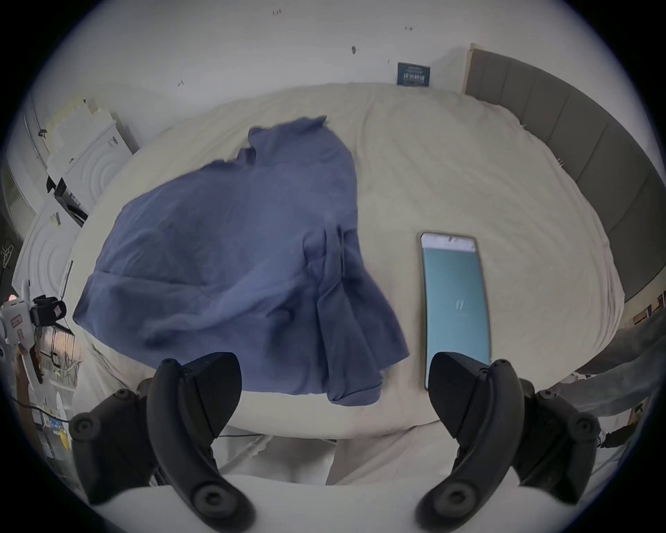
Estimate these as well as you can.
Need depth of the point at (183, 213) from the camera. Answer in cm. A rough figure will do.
About 22 cm.

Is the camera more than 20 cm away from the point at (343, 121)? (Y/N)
Y.

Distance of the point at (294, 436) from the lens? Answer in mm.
About 139 mm.

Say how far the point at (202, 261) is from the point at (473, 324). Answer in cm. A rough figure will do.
About 29 cm.

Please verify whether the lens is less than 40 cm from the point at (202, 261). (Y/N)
Y.

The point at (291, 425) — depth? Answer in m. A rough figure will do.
About 0.14 m.

